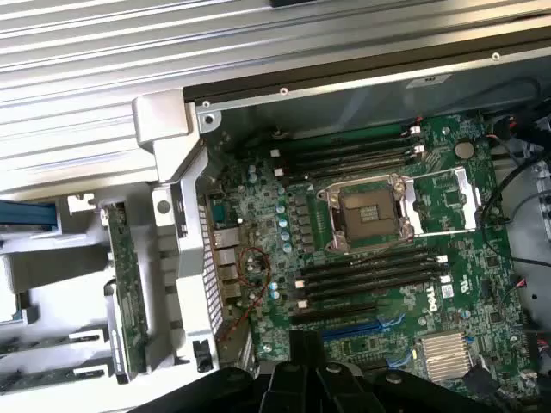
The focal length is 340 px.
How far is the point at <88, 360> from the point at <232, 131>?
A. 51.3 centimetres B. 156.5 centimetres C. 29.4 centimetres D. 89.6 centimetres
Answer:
C.
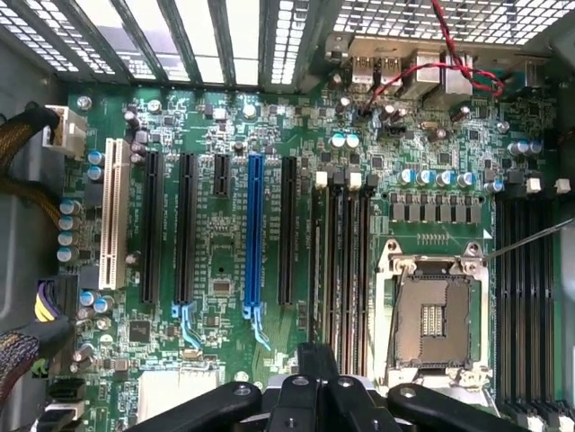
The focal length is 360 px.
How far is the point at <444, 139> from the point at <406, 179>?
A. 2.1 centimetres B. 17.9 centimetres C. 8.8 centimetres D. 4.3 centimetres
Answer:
D.
